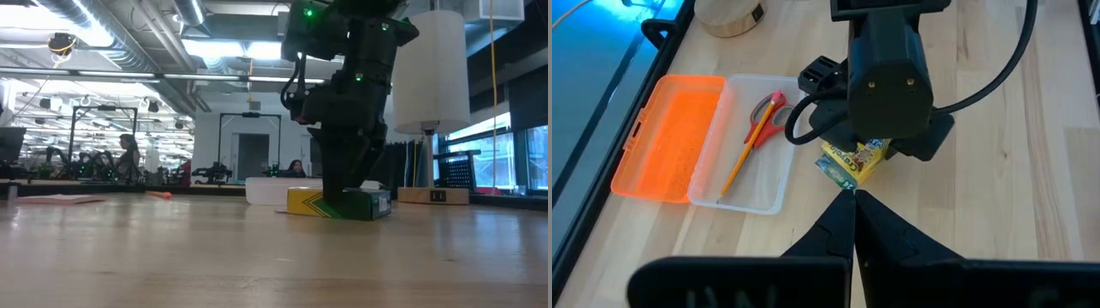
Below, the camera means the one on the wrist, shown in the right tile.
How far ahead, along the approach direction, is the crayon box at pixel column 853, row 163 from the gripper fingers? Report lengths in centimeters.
24.5 centimeters
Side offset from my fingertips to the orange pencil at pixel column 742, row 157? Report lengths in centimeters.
left: 14.0 centimeters
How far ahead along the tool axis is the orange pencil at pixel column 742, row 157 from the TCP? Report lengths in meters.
0.293 meters
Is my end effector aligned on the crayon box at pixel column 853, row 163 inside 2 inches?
no
